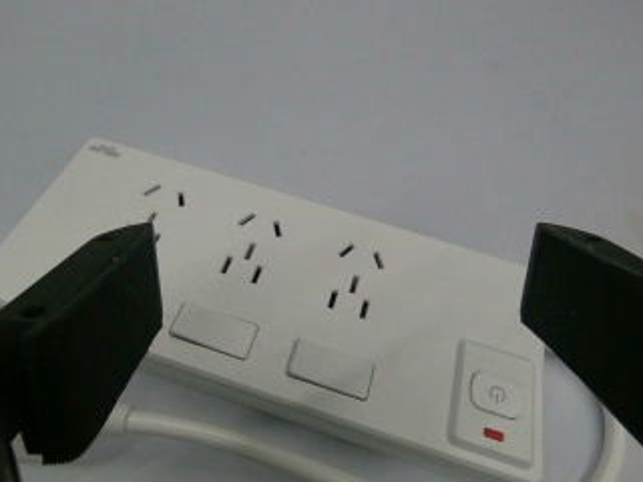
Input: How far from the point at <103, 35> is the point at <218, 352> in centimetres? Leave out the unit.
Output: 24.0
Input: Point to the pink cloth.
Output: No pink cloth visible
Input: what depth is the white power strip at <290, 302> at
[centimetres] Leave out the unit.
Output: 16.7
